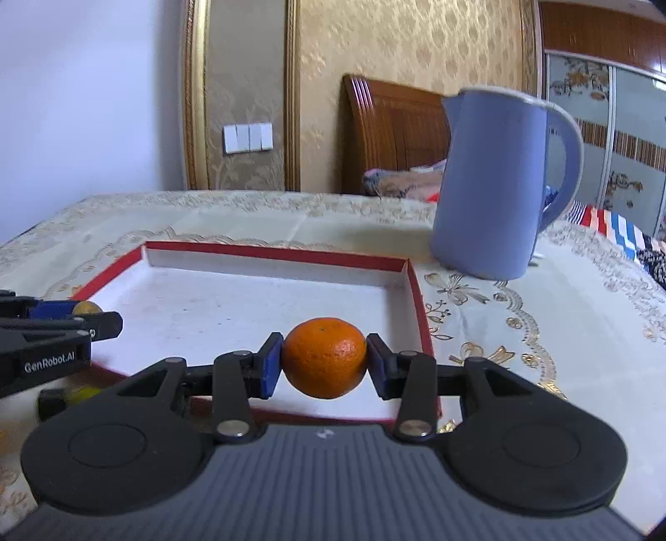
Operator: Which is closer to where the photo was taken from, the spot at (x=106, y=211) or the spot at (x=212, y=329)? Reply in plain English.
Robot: The nearer one is the spot at (x=212, y=329).
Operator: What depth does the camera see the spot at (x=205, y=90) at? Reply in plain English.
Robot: The depth is 0.83 meters.
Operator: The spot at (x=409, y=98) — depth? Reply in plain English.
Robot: About 1.28 meters.
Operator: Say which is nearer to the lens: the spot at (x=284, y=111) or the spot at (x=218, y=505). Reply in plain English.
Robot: The spot at (x=218, y=505).
